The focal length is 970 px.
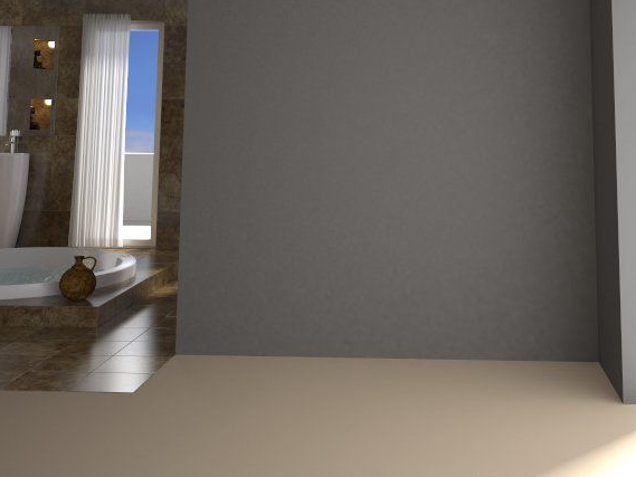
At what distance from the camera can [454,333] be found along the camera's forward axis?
5.62 meters

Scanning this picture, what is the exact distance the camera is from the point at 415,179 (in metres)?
5.54

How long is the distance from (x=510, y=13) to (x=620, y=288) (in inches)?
64.3

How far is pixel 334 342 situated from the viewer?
5.72 metres

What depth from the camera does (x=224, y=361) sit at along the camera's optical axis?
569 centimetres

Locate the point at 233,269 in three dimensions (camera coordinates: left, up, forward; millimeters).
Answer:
(471, -158, 5741)

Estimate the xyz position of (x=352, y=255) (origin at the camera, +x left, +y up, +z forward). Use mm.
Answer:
(-195, -87, 5641)

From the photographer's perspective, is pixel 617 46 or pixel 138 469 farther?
pixel 617 46

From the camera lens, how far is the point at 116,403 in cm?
497

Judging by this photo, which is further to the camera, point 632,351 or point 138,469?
point 632,351

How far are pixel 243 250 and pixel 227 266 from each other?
0.40 feet

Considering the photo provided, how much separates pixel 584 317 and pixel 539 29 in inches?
62.7

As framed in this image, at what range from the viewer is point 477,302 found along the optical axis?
5584 mm

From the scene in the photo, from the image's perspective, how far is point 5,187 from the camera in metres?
9.45

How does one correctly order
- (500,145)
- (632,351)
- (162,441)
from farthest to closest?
(500,145) > (632,351) > (162,441)

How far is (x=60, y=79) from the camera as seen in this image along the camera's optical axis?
9.68 m

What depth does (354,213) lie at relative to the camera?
18.4 feet

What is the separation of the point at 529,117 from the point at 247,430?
2223 mm

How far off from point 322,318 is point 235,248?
2.04ft

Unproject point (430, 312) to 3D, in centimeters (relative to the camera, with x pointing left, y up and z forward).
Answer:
(-63, -39, 562)

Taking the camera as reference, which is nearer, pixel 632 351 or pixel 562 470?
pixel 562 470

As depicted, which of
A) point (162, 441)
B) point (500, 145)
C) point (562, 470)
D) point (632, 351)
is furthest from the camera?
point (500, 145)

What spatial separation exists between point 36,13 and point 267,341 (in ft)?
17.6
